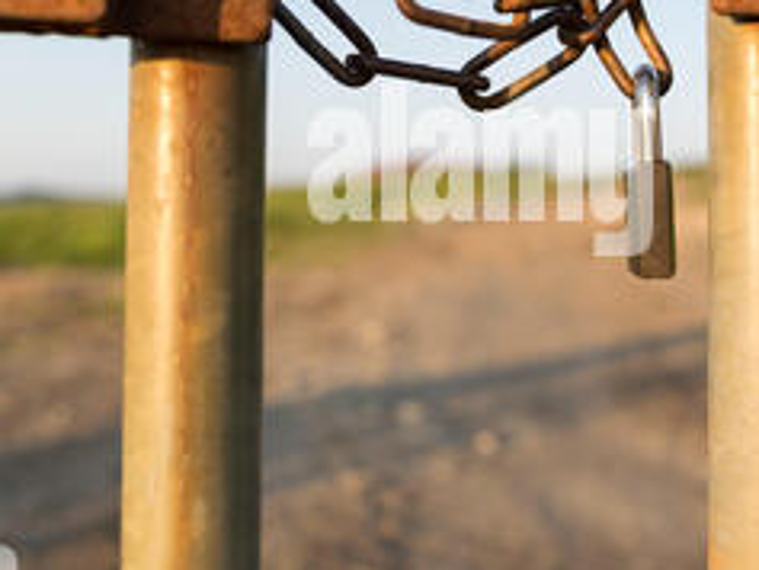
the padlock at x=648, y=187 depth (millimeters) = 447
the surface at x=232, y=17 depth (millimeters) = 396
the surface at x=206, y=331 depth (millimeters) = 399
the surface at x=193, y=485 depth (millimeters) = 397
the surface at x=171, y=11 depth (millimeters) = 394
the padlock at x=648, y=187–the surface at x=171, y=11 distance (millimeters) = 169
